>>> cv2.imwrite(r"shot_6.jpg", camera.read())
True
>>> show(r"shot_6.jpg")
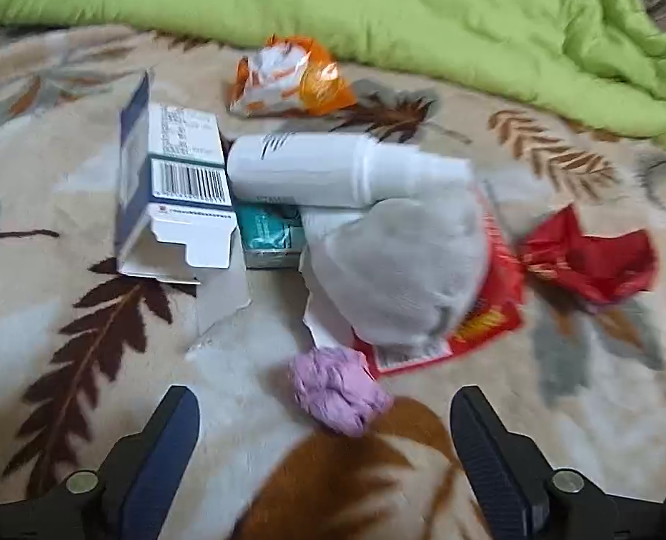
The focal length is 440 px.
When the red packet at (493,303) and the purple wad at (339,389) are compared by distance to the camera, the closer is the purple wad.
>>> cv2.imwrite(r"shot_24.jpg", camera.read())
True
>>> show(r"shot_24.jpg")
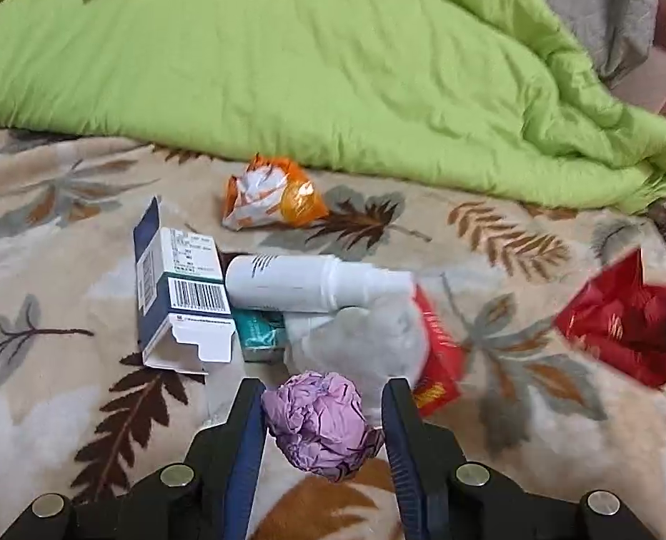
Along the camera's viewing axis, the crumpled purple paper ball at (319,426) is one hundred three millimetres out.
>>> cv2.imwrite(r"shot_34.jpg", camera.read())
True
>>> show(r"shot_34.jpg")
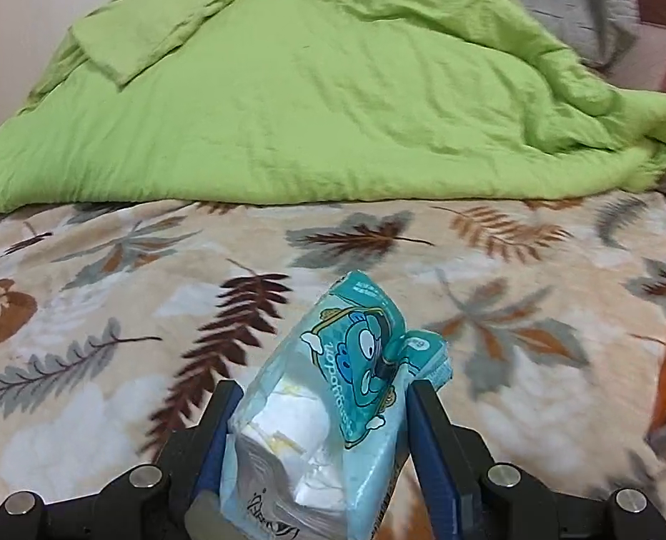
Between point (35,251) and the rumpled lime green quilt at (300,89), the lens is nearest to point (35,251).
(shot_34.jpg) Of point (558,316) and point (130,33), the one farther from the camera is point (130,33).
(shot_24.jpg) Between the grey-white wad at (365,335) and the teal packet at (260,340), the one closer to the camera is the grey-white wad.
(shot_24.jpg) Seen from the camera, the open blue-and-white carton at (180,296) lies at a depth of two hundred ten millimetres.
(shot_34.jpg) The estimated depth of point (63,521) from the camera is sixty-one millimetres.
